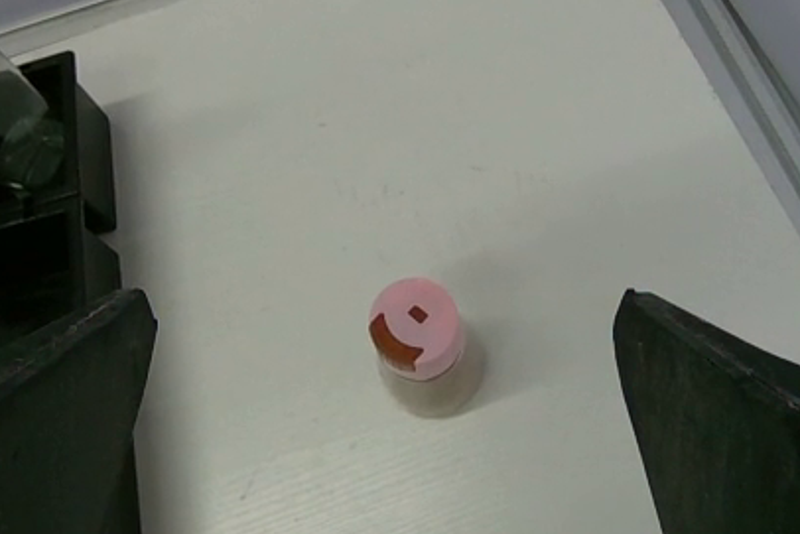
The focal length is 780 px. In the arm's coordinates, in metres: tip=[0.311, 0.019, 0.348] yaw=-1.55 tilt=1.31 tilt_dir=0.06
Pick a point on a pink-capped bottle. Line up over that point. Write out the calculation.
Pink-capped bottle: at (418, 335)
Where the gripper would land: (471, 486)
Offset right in the picture ≈ -0.018 m
Offset up in the picture ≈ 0.062 m
Picture right, in the arm's axes = (cos(yaw), sin(yaw)) = (cos(-1.55), sin(-1.55)) = (0.021, -1.000)
Picture up, in the arm's axes = (-sin(yaw), cos(yaw)) = (1.000, 0.021)
Move = offset right × picture right + offset up × picture up = -0.018 × (0.021, -1.000) + 0.062 × (1.000, 0.021) = (0.062, 0.019) m
Target = tip + move = (0.311, 0.019) + (0.062, 0.019) = (0.373, 0.038) m
Length of the move = √(0.062² + 0.019²) = 0.065 m
Lined up to begin with (within 0.02 m)? 0.065 ≥ 0.02, so no
